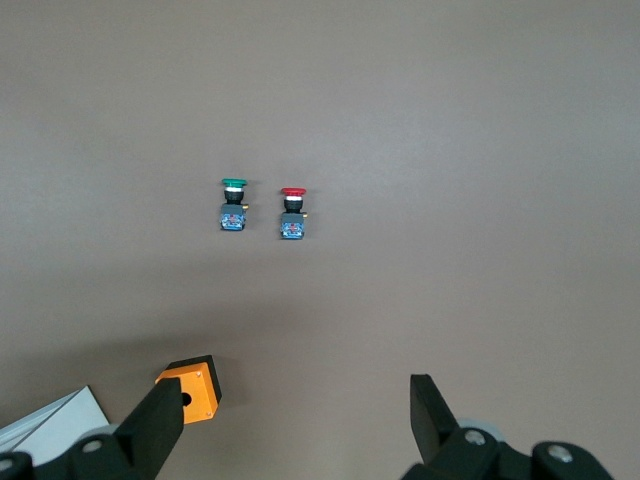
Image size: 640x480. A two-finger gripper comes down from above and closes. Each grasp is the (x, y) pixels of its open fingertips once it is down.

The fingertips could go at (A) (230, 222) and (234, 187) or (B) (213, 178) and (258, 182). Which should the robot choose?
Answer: B

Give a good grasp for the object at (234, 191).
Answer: [[218, 203], [255, 205]]

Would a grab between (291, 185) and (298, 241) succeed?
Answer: Yes

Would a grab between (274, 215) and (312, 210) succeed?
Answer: Yes

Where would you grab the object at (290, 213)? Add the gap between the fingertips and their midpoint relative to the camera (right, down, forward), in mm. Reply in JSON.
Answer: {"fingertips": [[277, 213], [312, 213]], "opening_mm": 55, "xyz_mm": [-44, -44, 612]}

